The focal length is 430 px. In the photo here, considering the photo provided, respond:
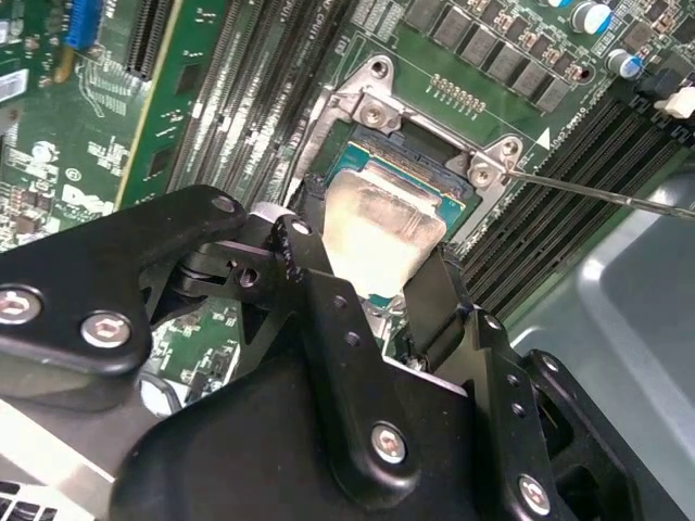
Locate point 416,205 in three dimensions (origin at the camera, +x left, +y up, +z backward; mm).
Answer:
(-23, 17, -142)

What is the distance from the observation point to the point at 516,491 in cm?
6.6

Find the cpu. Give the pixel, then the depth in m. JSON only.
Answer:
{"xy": [381, 228], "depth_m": 0.146}

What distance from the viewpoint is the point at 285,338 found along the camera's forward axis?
0.302ft

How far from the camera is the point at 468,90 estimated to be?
14.5 cm

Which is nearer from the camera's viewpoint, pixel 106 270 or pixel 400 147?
pixel 106 270

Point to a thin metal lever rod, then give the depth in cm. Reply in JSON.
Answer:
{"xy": [598, 192], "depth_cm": 11.9}

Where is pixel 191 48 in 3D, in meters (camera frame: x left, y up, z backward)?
(0.043, 0.058, -0.119)

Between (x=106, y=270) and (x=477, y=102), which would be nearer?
(x=106, y=270)

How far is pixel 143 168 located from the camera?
0.438ft

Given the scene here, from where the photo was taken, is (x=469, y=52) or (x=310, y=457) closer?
(x=310, y=457)

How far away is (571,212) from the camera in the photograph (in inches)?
6.74

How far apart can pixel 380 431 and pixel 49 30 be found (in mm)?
133

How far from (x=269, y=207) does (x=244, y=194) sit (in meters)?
0.044

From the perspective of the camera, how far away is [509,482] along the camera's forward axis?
6.7 centimetres

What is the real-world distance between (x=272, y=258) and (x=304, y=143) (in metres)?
0.060

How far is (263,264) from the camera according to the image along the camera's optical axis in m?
0.110

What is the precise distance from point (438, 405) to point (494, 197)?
0.105 meters

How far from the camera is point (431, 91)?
14.5cm
